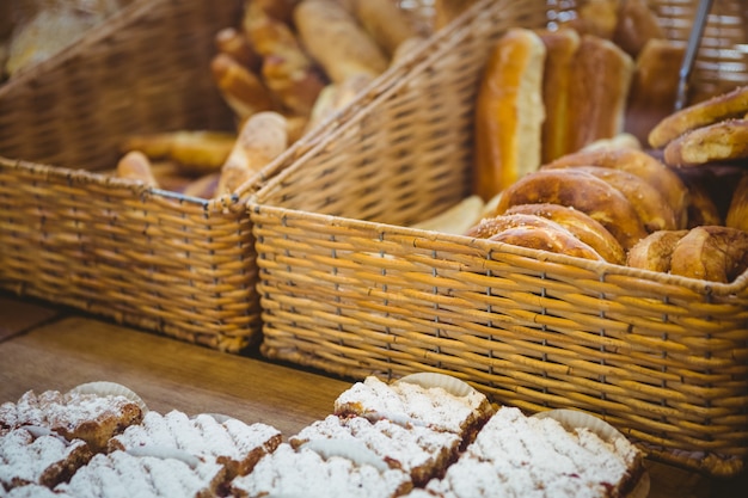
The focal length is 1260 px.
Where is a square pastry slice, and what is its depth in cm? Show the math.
Location: (203, 438)
Edge pixels: (112, 437), (277, 444)
Apparent size = sqrt((277 - 112)^2 + (444 - 437)^2) = 165 px
Real size: about 10.5 cm
Depth = focal length * real size / apparent size = 1260 * 10.5 / 165 = 80.2 cm
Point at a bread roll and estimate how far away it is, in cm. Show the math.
Location: (509, 112)
Edge pixels: (492, 196), (522, 29)
Apparent size = sqrt((522 - 492)^2 + (196 - 29)^2) = 170 px
Real size: about 15.0 cm
Depth = focal length * real size / apparent size = 1260 * 15.0 / 170 = 111.2 cm
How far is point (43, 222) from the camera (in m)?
1.062
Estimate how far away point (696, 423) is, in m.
0.795
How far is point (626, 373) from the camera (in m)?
0.806
